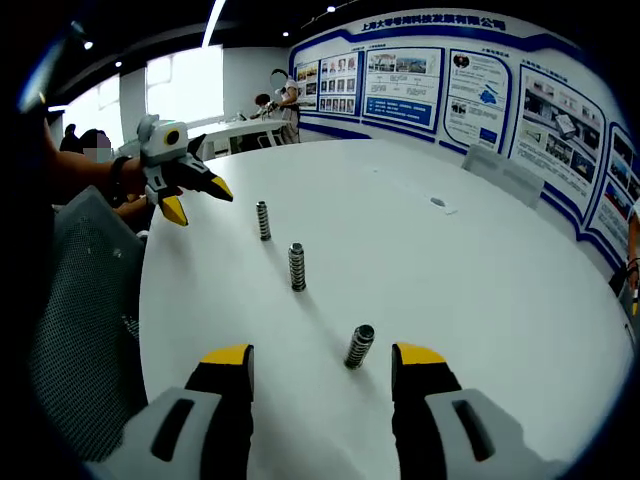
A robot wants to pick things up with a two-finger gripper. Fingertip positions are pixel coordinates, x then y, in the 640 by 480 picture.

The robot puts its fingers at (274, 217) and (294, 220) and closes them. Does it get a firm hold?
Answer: No

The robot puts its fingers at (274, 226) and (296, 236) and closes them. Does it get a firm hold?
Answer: No

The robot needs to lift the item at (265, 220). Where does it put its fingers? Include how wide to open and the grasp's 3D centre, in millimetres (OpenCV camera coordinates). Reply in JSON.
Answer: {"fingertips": [[253, 218], [273, 225]], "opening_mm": 38, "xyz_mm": [-85, -35, 287]}

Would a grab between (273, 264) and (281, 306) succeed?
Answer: No

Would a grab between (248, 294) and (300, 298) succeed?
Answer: No

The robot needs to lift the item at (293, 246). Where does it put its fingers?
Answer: [[276, 265], [319, 274]]

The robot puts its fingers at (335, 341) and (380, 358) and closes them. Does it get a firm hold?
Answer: Yes

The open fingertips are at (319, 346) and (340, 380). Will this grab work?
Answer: No

